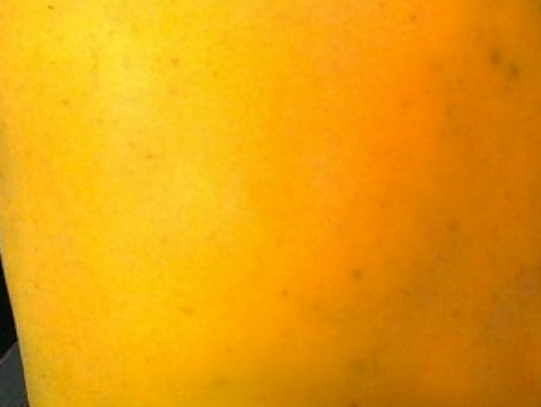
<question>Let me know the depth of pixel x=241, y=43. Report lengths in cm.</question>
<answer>5.9 cm</answer>
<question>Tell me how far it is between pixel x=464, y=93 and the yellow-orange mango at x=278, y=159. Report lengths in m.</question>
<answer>0.017 m</answer>
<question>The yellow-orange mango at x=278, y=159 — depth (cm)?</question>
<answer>5.9 cm</answer>
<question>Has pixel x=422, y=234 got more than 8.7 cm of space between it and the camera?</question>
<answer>no</answer>
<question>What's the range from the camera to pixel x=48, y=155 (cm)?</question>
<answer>6.3 cm</answer>
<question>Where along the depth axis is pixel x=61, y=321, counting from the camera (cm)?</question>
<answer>6.5 cm</answer>
